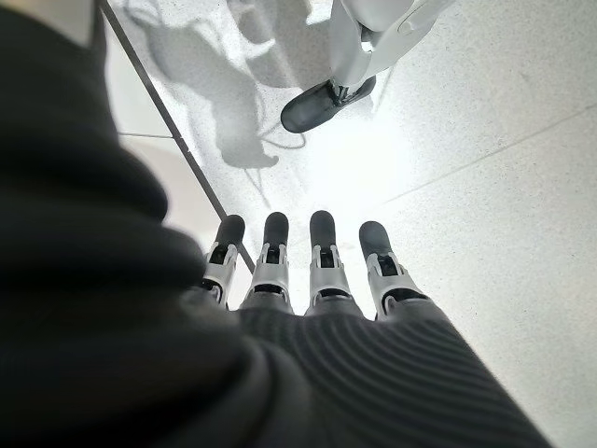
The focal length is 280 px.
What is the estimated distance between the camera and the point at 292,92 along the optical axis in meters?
0.516

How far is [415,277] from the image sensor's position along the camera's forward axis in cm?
56.3

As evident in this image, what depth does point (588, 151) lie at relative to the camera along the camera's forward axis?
45.8cm

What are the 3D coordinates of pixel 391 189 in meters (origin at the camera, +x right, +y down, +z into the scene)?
(0.225, -0.071, 0.532)

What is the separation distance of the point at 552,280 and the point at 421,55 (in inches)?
19.25

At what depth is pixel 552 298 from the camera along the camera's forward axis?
20.69 inches

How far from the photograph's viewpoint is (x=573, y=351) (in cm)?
54.4

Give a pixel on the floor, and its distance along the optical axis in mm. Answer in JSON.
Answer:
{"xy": [485, 140], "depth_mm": 484}

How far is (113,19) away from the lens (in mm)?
438

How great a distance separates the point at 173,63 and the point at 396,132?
441mm

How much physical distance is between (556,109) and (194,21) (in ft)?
2.139

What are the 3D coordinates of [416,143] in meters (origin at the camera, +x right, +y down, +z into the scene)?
(0.260, -0.153, 0.505)

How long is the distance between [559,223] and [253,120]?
599 millimetres

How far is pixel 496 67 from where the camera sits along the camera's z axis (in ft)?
1.489

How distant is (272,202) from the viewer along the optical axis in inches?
22.35
